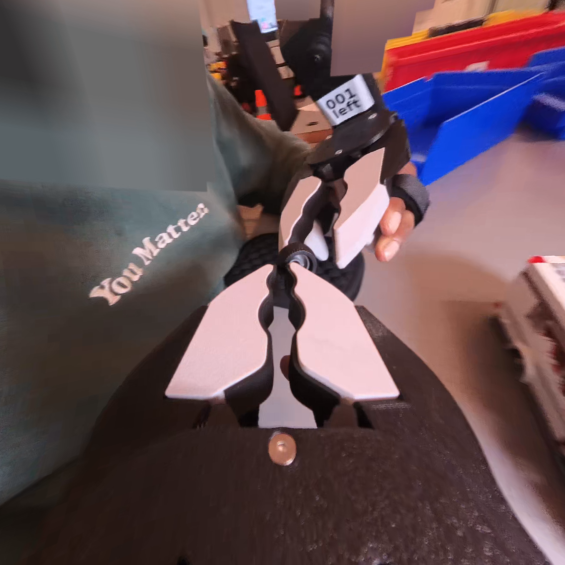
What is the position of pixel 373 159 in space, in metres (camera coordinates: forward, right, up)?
(0.162, 0.062, 0.084)

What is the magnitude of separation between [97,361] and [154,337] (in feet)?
0.134

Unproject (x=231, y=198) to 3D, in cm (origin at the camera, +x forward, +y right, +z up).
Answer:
(31.9, -6.9, 11.3)

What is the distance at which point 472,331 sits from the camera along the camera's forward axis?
227mm

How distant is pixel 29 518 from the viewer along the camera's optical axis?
5.74 inches

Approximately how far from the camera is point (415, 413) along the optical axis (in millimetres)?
60

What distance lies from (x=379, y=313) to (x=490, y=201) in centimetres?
27.2

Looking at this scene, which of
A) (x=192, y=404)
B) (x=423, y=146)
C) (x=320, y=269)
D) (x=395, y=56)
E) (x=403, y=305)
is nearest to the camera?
(x=192, y=404)

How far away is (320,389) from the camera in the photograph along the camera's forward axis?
0.067 metres

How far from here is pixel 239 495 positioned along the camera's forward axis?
43 millimetres

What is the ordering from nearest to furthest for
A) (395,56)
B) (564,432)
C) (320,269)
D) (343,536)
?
1. (343,536)
2. (564,432)
3. (320,269)
4. (395,56)

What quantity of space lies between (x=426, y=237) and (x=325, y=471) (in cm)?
35.3

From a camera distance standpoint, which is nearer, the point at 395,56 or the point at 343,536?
the point at 343,536

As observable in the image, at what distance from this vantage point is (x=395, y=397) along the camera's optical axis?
0.063 metres

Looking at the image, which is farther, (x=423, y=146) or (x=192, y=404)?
(x=423, y=146)

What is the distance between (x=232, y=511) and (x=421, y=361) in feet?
0.204

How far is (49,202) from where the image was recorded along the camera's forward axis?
0.144m

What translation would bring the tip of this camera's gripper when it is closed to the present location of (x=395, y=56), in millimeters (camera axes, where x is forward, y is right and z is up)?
(572, 341, 675)

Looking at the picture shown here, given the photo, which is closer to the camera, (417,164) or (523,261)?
(523,261)

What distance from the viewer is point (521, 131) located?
0.485m

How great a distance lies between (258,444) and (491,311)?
0.285 meters

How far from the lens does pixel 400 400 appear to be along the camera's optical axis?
0.063 metres

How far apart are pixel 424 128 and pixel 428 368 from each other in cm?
71.5

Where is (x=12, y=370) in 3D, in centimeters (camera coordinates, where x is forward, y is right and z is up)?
(12.4, -14.1, -4.6)

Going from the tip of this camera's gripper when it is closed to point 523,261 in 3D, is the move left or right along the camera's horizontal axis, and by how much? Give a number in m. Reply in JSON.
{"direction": "right", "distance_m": 0.275}

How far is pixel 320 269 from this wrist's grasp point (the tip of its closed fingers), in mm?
158

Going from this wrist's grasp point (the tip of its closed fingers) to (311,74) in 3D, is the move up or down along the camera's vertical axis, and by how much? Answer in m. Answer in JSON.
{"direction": "up", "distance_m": 0.146}
